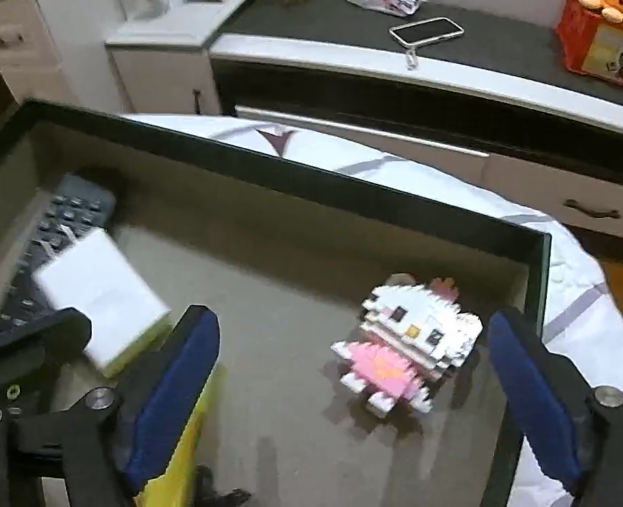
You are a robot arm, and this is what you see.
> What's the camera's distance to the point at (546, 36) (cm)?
80.6
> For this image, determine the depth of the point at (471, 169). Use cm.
84.5
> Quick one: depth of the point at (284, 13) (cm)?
88.4
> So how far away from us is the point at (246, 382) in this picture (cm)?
16.4
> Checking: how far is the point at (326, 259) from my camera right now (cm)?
17.6
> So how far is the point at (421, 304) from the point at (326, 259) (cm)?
4.7
